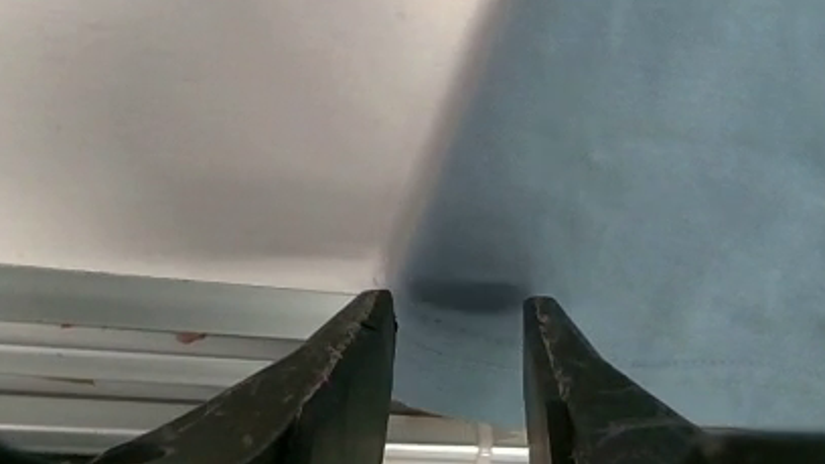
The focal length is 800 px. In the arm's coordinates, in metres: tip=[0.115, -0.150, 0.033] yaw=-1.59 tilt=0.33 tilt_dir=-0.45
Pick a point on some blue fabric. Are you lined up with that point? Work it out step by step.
Blue fabric: pixel (807, 116)
Where the gripper would land: (446, 258)
Offset right in the picture ≈ 0.067 m
Offset up in the picture ≈ 0.030 m
Picture right, in the arm's axes = (cos(yaw), sin(yaw)) = (cos(-1.59), sin(-1.59)) = (-0.019, -1.000)
Picture up, in the arm's axes = (-sin(yaw), cos(yaw)) = (1.000, -0.019)
Move = offset right × picture right + offset up × picture up = 0.067 × (-0.019, -1.000) + 0.030 × (1.000, -0.019) = (0.029, -0.068) m
New position = tip + move = (0.115, -0.150) + (0.029, -0.068) = (0.144, -0.218) m
Distance to move = √(0.029² + (-0.068)²) = 0.074 m
Lined up (within 0.02 m)? 0.074 ≥ 0.02, so no
